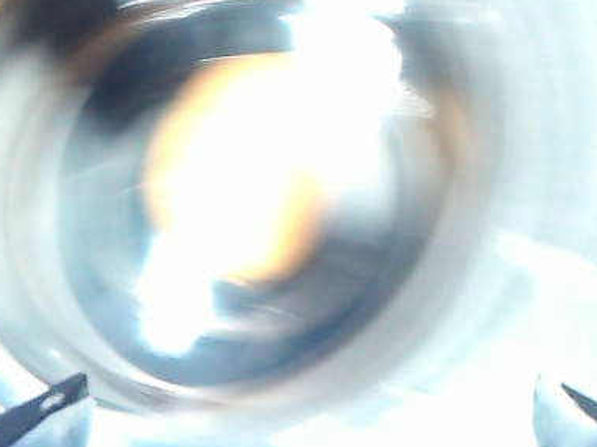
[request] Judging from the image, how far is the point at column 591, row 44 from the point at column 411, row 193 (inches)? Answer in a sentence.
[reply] The point at column 591, row 44 and the point at column 411, row 193 sit about 6 inches from each other.
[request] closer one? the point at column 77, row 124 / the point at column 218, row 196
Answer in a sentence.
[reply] Out of the point at column 77, row 124 and the point at column 218, row 196, closest to the camera is the point at column 218, row 196.
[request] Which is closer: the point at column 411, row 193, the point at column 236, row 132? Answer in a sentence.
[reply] The nearer to the camera, of the point at column 411, row 193 and the point at column 236, row 132, is the point at column 236, row 132.
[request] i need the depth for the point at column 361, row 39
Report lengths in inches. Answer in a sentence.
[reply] The camera sees the point at column 361, row 39 at a depth of 12 inches.
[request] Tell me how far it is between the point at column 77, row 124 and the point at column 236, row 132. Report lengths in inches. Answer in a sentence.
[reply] The real-world distance between the point at column 77, row 124 and the point at column 236, row 132 is approximately 4 inches.
